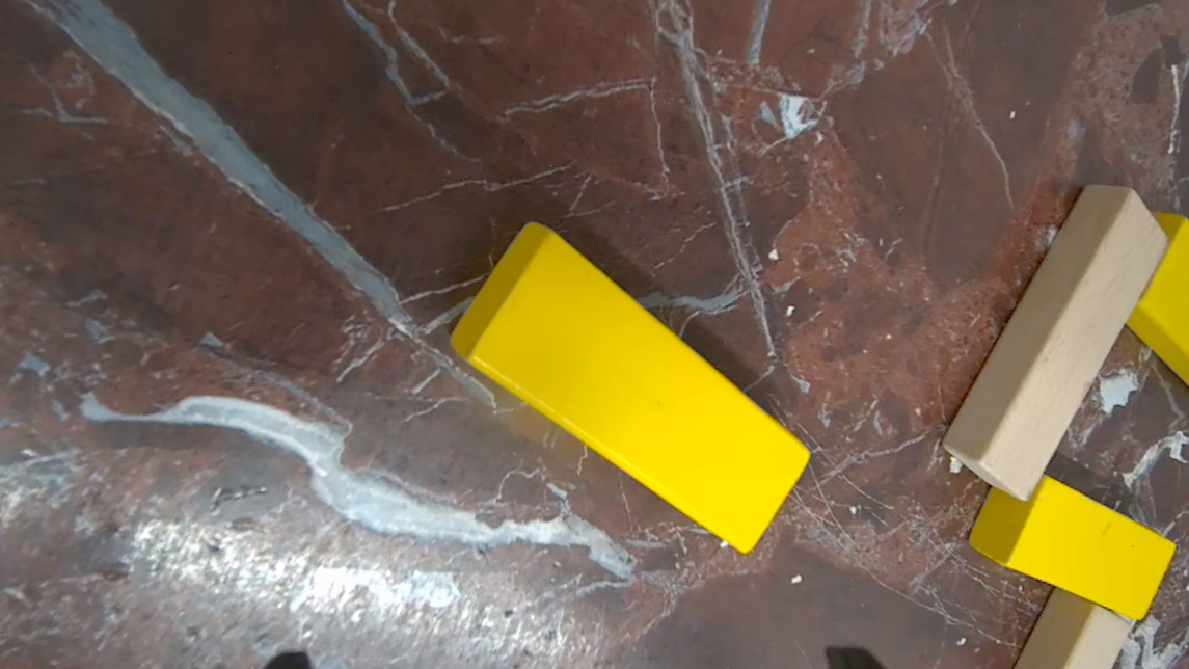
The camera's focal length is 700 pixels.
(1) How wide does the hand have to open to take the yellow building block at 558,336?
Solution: 29 millimeters
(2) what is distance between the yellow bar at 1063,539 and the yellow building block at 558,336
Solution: 195 millimeters
